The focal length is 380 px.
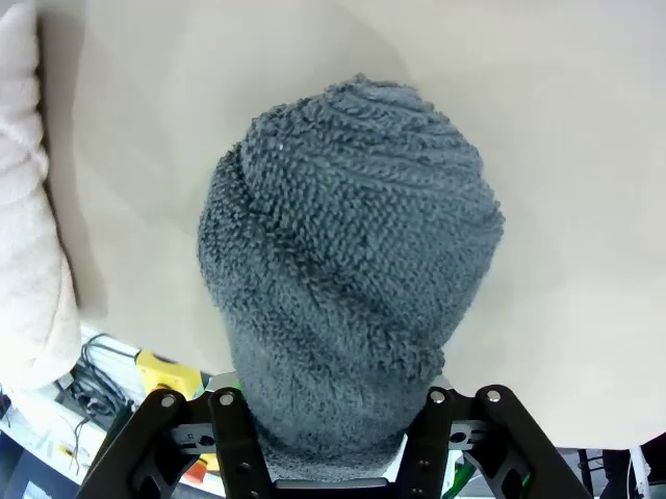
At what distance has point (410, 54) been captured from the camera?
0.369 ft

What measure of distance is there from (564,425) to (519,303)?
13.3 centimetres

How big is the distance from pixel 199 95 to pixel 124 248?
0.326ft

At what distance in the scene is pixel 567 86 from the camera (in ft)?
0.349

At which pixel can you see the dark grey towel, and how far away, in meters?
(350, 269), 0.083 meters

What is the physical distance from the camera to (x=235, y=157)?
8.7 centimetres

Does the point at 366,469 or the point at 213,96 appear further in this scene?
the point at 213,96

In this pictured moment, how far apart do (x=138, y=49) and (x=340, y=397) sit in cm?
14.8

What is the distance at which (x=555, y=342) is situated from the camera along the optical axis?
171 mm

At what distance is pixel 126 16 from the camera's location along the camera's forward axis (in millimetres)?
114

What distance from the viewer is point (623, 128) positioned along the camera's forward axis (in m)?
0.108

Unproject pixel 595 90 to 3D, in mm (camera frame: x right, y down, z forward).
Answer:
(95, -60, 104)

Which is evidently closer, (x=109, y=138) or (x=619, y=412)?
(x=109, y=138)

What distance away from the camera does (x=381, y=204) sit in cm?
7.7

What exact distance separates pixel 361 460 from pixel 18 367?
0.207 meters

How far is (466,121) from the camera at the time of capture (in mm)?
122

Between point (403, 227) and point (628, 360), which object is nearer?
point (403, 227)

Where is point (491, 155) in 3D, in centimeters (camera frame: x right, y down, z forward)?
(5.8, -3.7, 12.7)
